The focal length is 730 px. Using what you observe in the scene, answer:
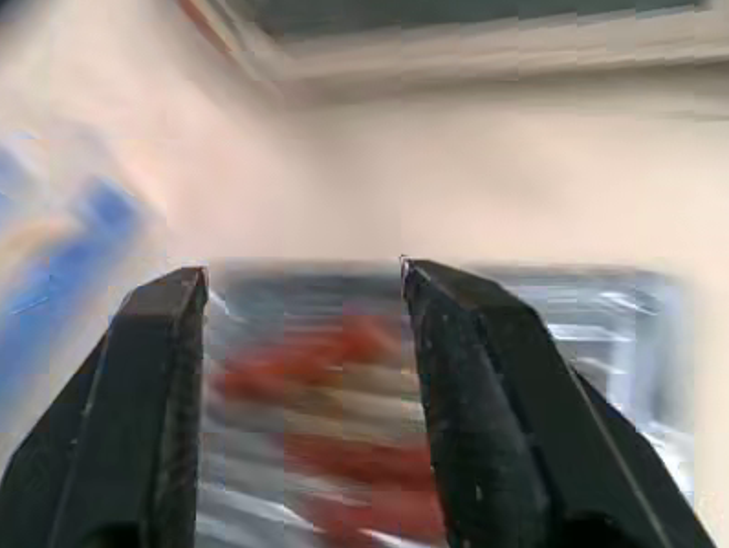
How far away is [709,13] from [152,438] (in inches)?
11.35

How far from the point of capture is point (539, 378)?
0.232ft

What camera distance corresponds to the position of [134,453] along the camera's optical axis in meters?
0.062

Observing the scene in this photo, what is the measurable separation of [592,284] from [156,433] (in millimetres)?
245

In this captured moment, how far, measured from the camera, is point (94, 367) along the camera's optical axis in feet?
0.233

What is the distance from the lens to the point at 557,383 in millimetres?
71

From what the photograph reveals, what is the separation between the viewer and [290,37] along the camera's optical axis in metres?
0.379

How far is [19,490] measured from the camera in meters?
0.060

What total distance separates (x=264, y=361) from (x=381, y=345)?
0.059m

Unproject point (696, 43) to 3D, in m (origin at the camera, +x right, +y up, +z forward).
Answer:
(0.130, 0.091, 0.294)

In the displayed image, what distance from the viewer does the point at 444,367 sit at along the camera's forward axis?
0.085m

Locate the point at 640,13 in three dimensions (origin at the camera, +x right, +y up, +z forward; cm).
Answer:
(10.9, 10.4, 29.4)

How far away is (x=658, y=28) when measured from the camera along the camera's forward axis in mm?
295

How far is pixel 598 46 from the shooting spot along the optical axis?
12.22 inches

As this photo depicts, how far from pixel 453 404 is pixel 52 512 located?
4.3cm

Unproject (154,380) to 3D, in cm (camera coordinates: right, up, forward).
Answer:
(-2.0, -1.0, 6.8)

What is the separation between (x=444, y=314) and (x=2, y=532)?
0.166ft
